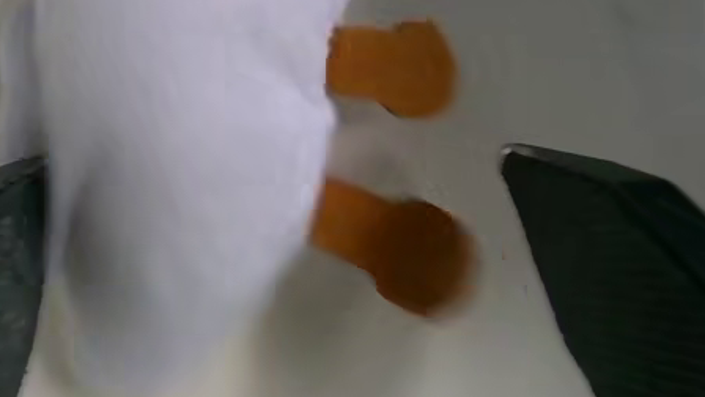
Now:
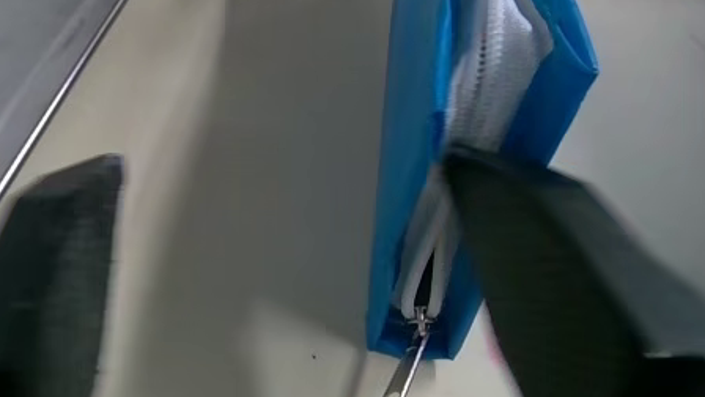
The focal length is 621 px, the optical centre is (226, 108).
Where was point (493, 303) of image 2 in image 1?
on the gripper
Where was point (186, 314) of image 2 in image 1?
out of view
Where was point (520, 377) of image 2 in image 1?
on the gripper
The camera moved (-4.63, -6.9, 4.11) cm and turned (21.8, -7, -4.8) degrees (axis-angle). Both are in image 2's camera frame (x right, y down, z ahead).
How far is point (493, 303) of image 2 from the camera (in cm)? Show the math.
Same point in image 1: it moves with the camera, so can't triangulate
Estimated depth ≈ 8.1 cm
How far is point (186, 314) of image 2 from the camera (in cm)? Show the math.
Same point in image 1: out of view, so can't triangulate
Estimated depth ≈ 15.3 cm
